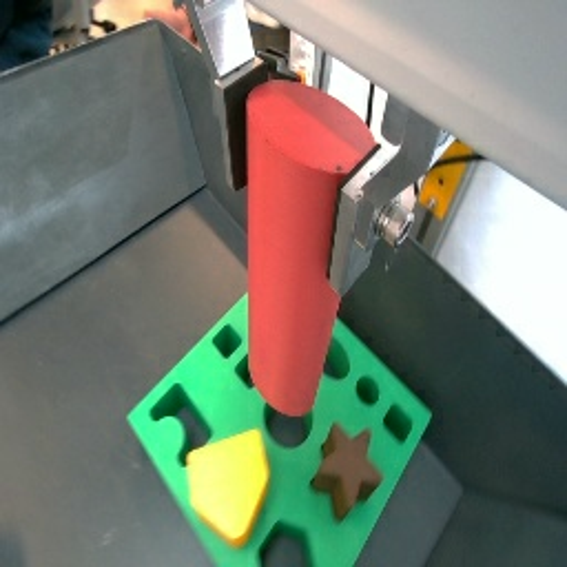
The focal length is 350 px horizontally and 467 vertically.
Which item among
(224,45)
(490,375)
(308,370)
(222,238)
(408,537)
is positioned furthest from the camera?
(222,238)

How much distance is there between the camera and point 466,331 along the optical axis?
0.340 meters

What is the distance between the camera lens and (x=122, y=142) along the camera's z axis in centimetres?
52.2

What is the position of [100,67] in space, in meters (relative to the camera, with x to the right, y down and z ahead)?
(-0.262, -0.241, 0.509)

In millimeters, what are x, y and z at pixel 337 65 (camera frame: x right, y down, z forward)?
(80, -215, 451)

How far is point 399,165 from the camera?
0.338 feet

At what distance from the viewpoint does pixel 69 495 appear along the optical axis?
1.193ft

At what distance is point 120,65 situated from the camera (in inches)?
20.58

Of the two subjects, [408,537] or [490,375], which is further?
[408,537]

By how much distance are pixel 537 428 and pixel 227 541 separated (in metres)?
0.288

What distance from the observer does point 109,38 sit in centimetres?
51.5

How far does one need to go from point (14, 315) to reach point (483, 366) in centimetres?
56.7

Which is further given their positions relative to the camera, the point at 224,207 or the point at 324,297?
the point at 224,207

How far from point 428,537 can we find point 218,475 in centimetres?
23.7

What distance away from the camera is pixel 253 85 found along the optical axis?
148 millimetres

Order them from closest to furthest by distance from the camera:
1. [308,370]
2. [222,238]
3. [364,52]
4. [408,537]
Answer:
1. [364,52]
2. [308,370]
3. [408,537]
4. [222,238]

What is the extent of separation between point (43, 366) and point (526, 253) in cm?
57.3

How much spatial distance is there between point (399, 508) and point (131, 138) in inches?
20.64

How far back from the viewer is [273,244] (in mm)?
149

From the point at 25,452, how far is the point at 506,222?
565 mm

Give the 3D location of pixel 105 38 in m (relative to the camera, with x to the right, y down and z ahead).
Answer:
(-0.257, -0.275, 0.513)

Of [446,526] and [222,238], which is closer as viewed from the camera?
[446,526]

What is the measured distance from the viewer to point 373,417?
0.368 meters
